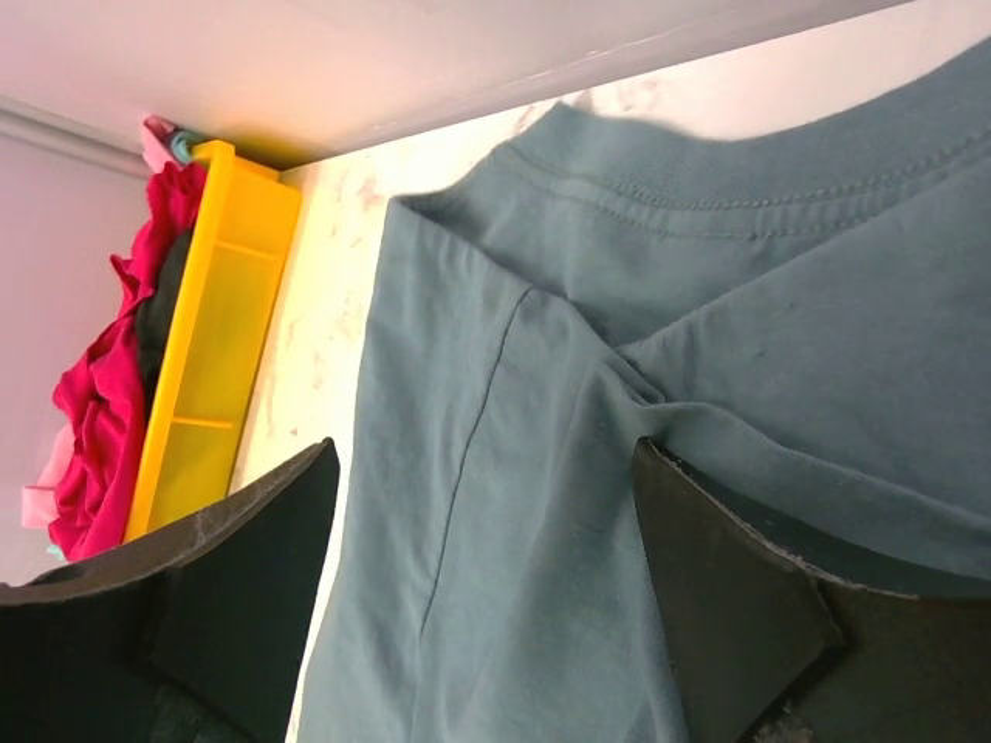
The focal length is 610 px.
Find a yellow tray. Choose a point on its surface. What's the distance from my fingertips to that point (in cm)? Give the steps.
Where the fingertips would meet: pixel (484, 457), depth ≈ 14.9 cm
Yellow tray: pixel (245, 225), depth ≈ 39.9 cm
Ahead = object depth - fingertip depth = 39.9 - 14.9 = 25.0 cm
Right of the fingertips ≈ -16.2 cm
Down from the fingertips ≈ -11.9 cm
Straight-line distance = sqrt(ahead^2 + right^2 + down^2) = sqrt(25.0^2 + (-16.2)^2 + (-11.9)^2) = 32.1 cm
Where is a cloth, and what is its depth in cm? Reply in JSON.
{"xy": [765, 305], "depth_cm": 13.5}
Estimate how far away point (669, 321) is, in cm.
15.8
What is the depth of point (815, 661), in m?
0.066
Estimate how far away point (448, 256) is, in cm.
24.0
